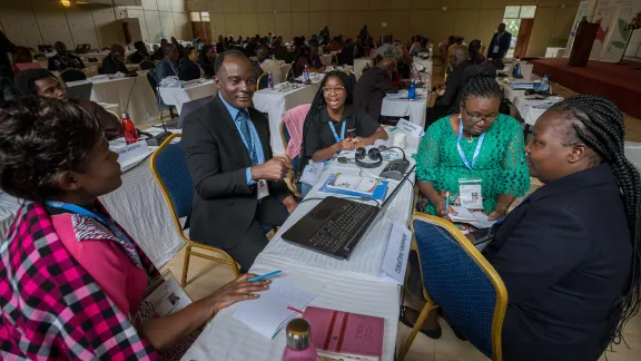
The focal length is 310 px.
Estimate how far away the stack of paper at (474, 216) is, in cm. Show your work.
Edges: (448, 212), (494, 223)
Physical size parallel to the image plane ≈ 27.3 cm
Apparent size = √((494 − 448)² + (223 − 212)²) = 47 px
Depth = focal length × physical size / apparent size = 310 × 27.3 / 47 = 180.1 cm
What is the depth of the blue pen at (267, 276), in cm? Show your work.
Edges: (247, 281), (281, 271)
Physical size parallel to the image plane ≈ 11.5 cm
Apparent size = √((281 − 247)² + (281 − 271)²) = 35 px
Depth = focal length × physical size / apparent size = 310 × 11.5 / 35 = 101.9 cm
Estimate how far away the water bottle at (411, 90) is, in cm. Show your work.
Edges: (412, 80), (411, 99)
Physical size parallel to the image plane ≈ 27.0 cm
Apparent size = √((412 − 411)² + (99 − 80)²) = 19 px
Depth = focal length × physical size / apparent size = 310 × 27.0 / 19 = 440.5 cm
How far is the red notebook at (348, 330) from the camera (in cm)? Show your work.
Edges: (302, 317), (383, 329)
Physical size parallel to the image plane ≈ 21.7 cm
Apparent size = √((383 − 302)² + (329 − 317)²) = 82 px
Depth = focal length × physical size / apparent size = 310 × 21.7 / 82 = 82.0 cm
